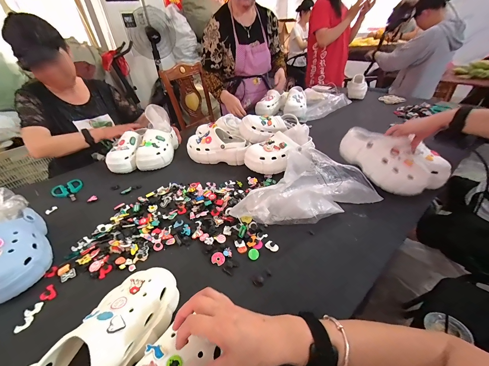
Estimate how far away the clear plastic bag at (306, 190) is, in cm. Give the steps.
Endpoints: (229, 214), (360, 171)
Real size ~ 36.8 cm
Size in pixels = sqrt((360 - 229)**2 + (214 - 171)**2) = 138 px
Focal length ~ 220 px
Distance from the camera = focal length * real size / size in pixels = 220 * 36.8 / 138 = 58.7 cm
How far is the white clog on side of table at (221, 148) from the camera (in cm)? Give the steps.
Endpoints: (186, 143), (247, 146)
Real size ~ 23.5 cm
Size in pixels = sqrt((247 - 186)**2 + (146 - 143)**2) = 61 px
Distance from the camera = focal length * real size / size in pixels = 220 * 23.5 / 61 = 84.8 cm
